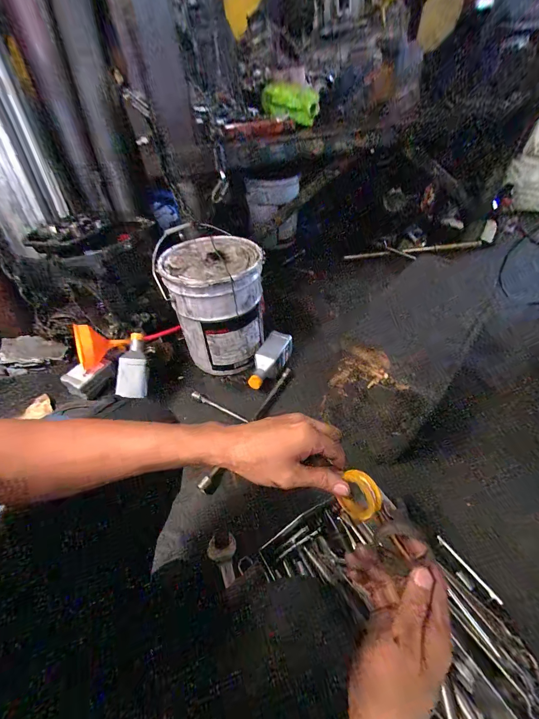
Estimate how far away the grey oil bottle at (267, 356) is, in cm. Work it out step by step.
Opposite edges: (283, 333), (256, 390)
True size ≈ 21.1 cm
Apparent size = √((283 - 256)² + (390 - 333)²) = 63 px
Focal length ≈ 300 px
Depth = focal length × true size / apparent size = 300 × 21.1 / 63 = 100.5 cm
